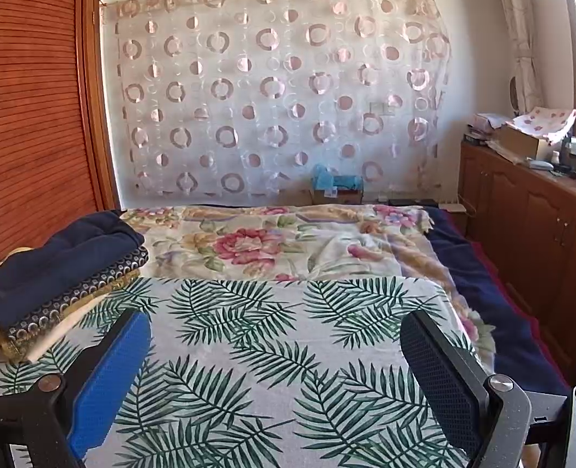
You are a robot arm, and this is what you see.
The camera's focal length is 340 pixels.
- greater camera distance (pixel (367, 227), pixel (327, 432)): pixel (367, 227)
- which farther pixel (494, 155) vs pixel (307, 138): pixel (307, 138)
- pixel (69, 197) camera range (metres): 1.1
